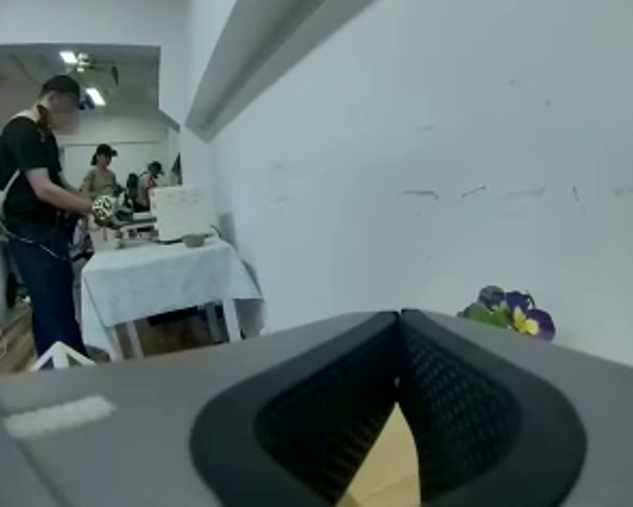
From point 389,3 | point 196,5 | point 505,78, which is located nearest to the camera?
point 505,78

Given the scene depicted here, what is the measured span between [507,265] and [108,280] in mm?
1337

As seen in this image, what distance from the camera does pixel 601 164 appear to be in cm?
21.8

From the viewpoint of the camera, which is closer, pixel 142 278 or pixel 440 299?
pixel 440 299

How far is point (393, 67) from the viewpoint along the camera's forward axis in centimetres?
43.9

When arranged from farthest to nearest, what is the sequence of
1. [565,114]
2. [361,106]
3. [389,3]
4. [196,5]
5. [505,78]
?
[196,5] → [361,106] → [389,3] → [505,78] → [565,114]

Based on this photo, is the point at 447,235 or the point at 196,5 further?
the point at 196,5

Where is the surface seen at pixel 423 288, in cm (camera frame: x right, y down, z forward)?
(16.5, 6.1, 50.5)

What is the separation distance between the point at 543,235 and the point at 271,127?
0.889m

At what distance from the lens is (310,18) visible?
2.115ft

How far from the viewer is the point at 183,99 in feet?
7.320

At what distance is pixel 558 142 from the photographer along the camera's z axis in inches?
9.83

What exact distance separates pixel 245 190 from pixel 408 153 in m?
1.068

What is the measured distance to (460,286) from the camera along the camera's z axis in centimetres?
43.2

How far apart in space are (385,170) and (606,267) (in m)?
0.363

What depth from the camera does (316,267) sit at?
0.877 m

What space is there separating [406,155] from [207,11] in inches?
45.26

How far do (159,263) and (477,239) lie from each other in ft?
4.043

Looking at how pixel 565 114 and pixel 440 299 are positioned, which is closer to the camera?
pixel 565 114

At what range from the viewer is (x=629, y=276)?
22.3 cm

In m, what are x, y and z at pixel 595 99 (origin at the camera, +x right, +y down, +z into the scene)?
(0.253, -0.127, 0.202)

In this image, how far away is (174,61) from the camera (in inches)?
84.83

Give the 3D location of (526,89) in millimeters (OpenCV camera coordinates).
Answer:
(219, -164, 261)
